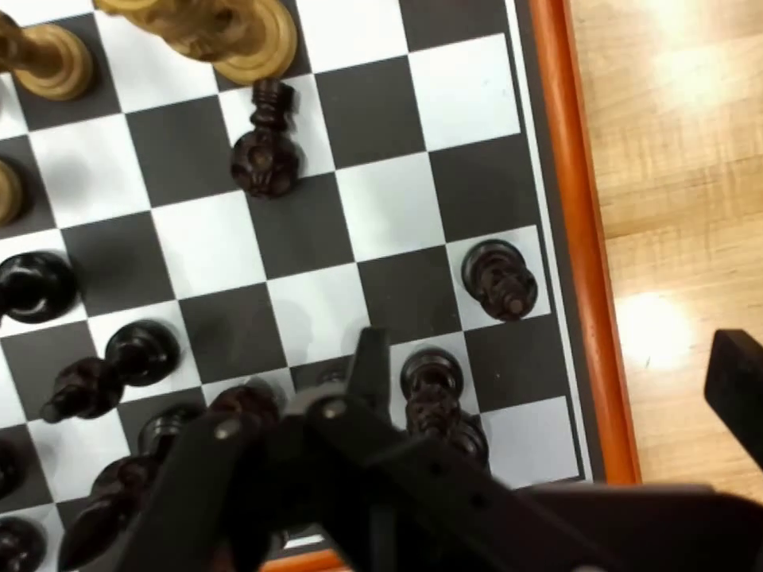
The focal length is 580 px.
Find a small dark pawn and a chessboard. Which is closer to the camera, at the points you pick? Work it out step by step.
Small dark pawn: pixel (264, 153), depth ≈ 22.1 cm
Chessboard: pixel (264, 275), depth ≈ 25.1 cm
Comparison: 22.1 < 25.1
Closer to the camera: small dark pawn
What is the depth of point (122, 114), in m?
0.238
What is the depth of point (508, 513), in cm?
8.0
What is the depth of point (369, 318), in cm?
25.6
